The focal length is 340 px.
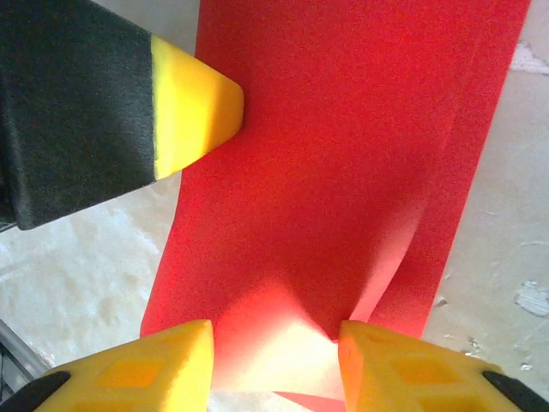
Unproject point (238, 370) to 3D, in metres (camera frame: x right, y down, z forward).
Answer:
(-0.013, 0.058, 0.122)

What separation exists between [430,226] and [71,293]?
191 mm

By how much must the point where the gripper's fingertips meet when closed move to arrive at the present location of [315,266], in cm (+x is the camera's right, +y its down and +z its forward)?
(1.2, -1.8, 1.2)

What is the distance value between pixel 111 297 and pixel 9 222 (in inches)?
3.77

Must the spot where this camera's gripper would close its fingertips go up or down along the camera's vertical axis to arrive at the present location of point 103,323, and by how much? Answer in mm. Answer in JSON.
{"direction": "down", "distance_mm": 24}

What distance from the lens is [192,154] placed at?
3.79 inches

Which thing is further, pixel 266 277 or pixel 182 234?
pixel 182 234

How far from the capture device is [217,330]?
0.128m

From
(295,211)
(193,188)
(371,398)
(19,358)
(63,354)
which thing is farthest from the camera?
(19,358)

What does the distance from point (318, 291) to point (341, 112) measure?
5.4 cm

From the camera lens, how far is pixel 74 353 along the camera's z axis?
195 millimetres

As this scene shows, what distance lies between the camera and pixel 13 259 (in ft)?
0.745

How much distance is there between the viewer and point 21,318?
230mm

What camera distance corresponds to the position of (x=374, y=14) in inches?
3.57

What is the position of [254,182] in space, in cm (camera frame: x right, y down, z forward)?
(-0.7, -0.9, 11.5)

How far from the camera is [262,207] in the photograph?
0.114 m

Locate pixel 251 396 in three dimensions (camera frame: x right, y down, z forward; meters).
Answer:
(-0.009, 0.071, 0.127)

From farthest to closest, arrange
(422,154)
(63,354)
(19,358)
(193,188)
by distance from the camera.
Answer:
(19,358), (63,354), (193,188), (422,154)

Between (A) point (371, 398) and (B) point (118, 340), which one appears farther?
(B) point (118, 340)

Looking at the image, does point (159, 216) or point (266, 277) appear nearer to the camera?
point (266, 277)

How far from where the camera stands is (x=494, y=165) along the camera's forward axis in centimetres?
8.0

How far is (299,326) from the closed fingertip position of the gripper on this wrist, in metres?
0.017

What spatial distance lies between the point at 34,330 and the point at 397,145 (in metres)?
0.252

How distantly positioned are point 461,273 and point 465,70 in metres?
0.050

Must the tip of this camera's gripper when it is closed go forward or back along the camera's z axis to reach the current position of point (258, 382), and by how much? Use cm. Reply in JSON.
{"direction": "forward", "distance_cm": 2.5}

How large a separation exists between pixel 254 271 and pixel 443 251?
6.0 centimetres

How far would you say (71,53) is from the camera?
7.1cm
